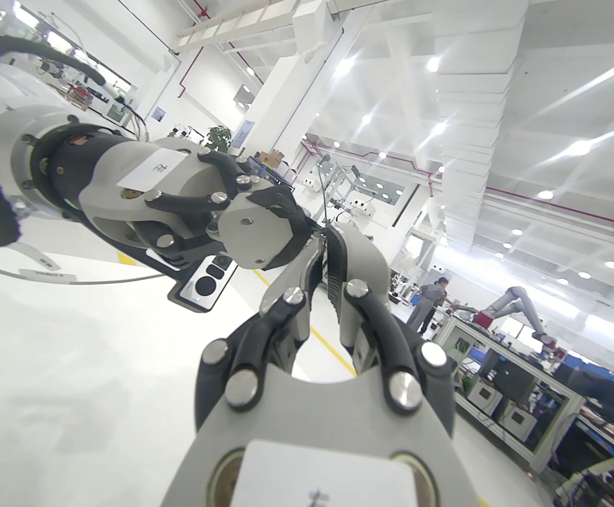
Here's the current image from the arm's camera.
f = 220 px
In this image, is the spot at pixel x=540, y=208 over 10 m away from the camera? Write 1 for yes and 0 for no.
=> 0
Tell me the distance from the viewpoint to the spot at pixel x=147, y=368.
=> 0.29 m
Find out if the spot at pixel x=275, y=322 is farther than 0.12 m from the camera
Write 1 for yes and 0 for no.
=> 0
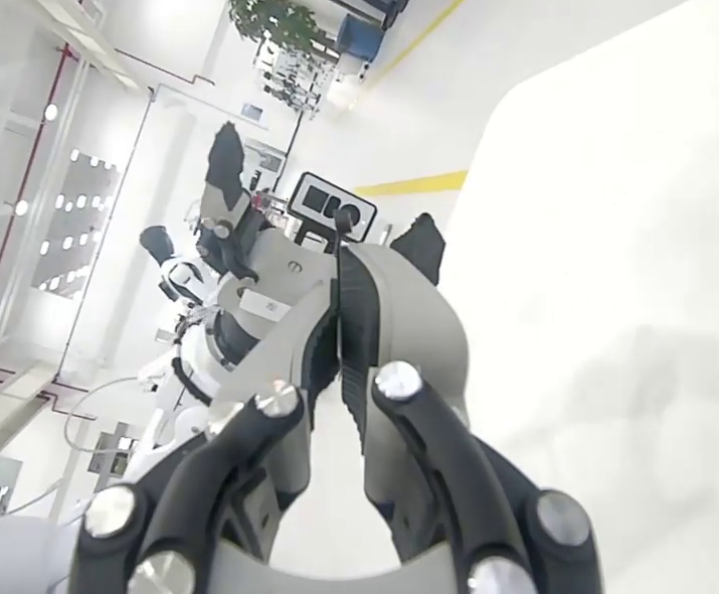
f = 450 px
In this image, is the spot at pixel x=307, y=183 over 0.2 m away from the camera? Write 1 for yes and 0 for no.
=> 1
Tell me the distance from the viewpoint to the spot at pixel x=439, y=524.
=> 0.07 m
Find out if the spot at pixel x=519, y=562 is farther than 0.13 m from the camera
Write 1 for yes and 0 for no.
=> 0
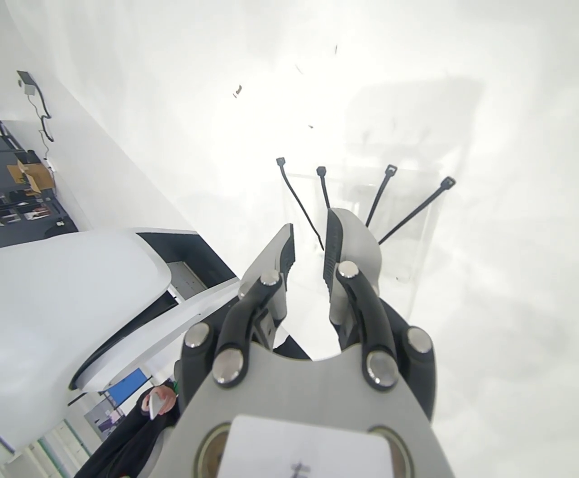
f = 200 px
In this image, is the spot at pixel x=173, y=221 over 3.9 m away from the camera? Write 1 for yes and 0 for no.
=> 0
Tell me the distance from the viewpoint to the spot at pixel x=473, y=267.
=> 0.13 m
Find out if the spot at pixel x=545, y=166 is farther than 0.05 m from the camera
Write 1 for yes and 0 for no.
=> 1
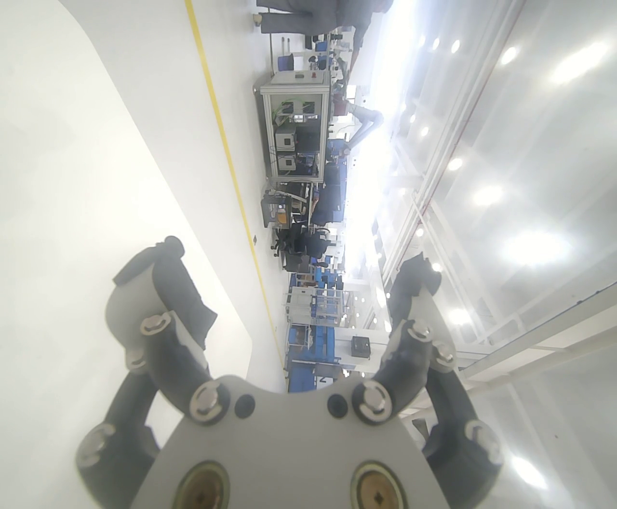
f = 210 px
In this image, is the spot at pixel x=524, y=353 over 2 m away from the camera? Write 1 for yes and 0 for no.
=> 1
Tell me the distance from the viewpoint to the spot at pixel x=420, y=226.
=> 6.41 m
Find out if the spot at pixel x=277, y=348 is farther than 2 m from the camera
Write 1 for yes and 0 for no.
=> 1
